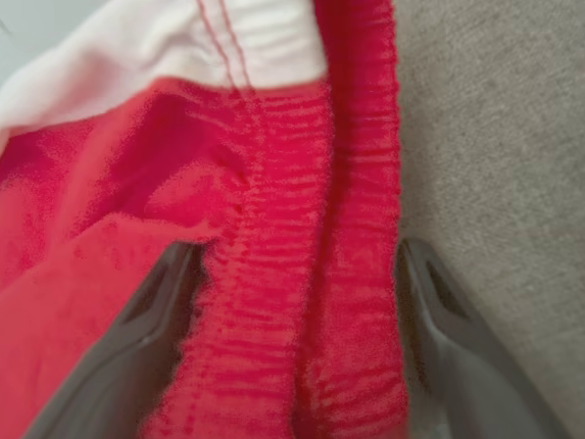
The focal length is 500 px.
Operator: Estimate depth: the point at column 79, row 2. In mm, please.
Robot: 410 mm
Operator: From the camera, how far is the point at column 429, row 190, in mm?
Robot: 103 mm
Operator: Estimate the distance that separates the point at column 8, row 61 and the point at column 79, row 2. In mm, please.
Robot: 92 mm
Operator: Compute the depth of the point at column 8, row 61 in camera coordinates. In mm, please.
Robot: 446 mm
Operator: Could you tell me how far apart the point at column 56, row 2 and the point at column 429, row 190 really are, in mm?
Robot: 409 mm
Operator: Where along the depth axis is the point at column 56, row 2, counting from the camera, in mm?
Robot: 409 mm
